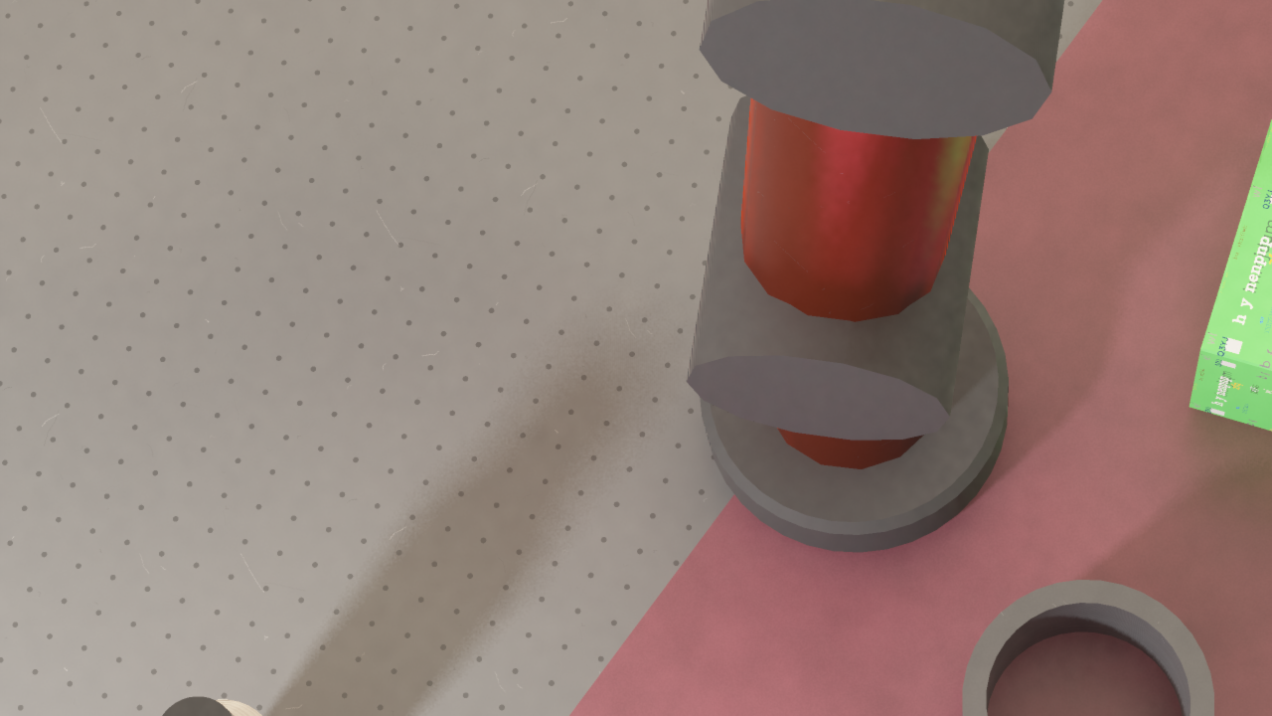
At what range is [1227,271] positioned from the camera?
127.2 cm

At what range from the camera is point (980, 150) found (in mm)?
1180

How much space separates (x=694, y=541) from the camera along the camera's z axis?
52.65 inches

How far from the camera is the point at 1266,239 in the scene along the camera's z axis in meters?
1.274

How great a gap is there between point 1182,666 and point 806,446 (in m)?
0.165

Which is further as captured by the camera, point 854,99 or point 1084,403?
point 1084,403

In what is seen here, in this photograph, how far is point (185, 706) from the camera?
1.203m

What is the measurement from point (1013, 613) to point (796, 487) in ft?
0.326

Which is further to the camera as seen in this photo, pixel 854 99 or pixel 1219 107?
pixel 1219 107

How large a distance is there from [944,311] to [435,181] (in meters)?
0.315

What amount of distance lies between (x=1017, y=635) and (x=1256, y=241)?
0.576ft

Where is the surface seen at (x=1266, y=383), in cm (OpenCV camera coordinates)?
(24.0, 1.0, 127.4)

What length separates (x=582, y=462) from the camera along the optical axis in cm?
135.2

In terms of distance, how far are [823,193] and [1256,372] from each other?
31.2 centimetres

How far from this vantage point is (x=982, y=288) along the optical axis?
4.454ft

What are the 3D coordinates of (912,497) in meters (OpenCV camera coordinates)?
(0.107, 0.054, 1.297)

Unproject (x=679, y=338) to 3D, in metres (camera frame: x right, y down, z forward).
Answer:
(0.018, -0.008, 1.364)

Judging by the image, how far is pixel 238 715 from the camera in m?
1.223

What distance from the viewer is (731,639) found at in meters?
1.323

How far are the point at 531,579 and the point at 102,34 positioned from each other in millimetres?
308
